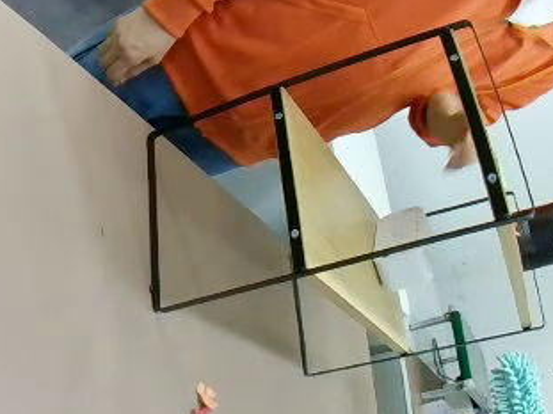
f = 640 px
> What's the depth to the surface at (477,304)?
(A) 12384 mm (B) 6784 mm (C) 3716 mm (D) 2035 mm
(C) 3716 mm
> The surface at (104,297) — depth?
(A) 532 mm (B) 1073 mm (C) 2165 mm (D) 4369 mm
(A) 532 mm
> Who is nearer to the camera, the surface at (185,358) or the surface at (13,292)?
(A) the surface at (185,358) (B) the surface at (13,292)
(B) the surface at (13,292)
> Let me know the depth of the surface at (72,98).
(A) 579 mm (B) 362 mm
(A) 579 mm
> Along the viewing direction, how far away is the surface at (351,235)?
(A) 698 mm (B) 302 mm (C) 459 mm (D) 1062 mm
(A) 698 mm
